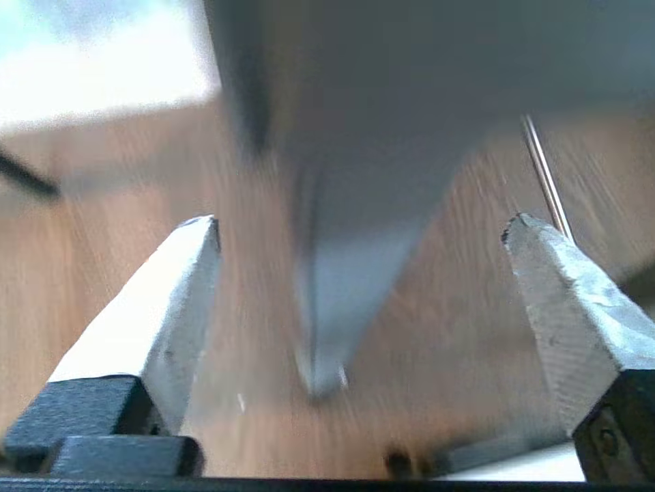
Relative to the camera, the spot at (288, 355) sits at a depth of 0.593m.
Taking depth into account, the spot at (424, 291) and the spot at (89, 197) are 0.509m apart.
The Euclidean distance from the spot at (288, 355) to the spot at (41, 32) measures 0.689m.
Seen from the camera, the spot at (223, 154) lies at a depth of 0.694m.
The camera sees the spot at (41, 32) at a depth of 0.747m.
